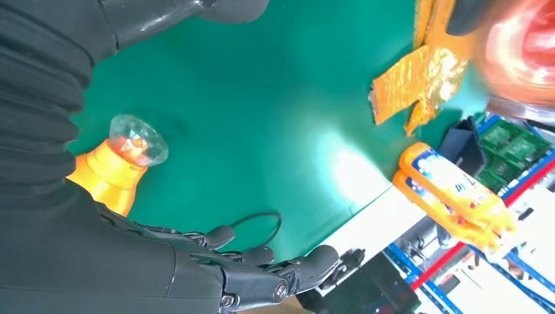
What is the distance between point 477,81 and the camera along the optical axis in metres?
0.67

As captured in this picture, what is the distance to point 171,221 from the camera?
38.5 cm

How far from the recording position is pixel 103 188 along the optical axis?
0.26 meters

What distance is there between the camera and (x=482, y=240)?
0.58 m

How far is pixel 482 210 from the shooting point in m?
0.56
